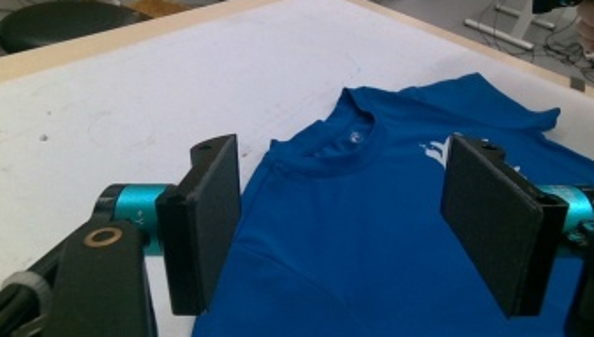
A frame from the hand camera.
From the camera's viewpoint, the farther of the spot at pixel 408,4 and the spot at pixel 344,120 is the spot at pixel 408,4.
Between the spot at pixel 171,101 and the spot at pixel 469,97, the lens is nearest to the spot at pixel 171,101.
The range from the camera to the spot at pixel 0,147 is 28 centimetres.
